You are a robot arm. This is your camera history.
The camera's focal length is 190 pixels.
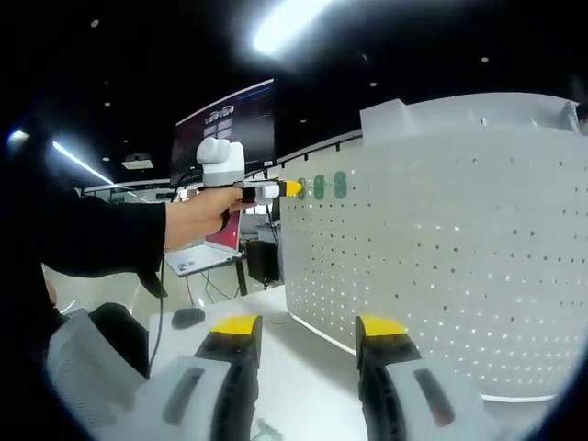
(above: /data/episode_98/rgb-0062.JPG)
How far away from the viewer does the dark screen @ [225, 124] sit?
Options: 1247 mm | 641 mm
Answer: 641 mm
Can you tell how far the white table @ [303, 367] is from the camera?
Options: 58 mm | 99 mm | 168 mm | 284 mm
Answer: 284 mm
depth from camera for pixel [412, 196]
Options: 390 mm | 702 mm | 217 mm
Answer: 217 mm
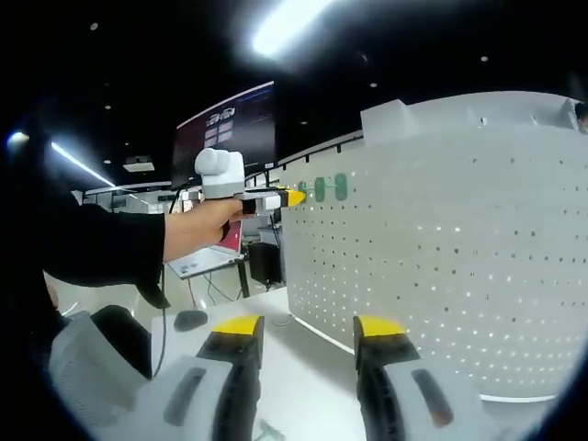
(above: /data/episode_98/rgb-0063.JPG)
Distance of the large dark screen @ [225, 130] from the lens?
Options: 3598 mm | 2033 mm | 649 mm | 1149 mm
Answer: 649 mm
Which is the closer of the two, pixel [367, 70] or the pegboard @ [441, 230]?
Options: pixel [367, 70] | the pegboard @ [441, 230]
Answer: the pegboard @ [441, 230]
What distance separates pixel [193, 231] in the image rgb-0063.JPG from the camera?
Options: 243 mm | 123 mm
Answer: 243 mm
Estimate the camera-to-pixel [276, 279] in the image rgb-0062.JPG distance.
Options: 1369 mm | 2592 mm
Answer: 2592 mm
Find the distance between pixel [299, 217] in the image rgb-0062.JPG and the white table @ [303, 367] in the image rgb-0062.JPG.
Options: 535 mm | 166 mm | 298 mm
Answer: 298 mm
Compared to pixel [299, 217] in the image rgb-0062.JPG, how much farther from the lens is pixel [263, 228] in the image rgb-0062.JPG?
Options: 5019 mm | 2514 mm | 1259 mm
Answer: 2514 mm
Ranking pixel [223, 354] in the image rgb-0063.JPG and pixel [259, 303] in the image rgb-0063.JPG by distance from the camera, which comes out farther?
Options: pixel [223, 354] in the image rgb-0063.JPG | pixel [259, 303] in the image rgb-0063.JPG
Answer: pixel [259, 303] in the image rgb-0063.JPG
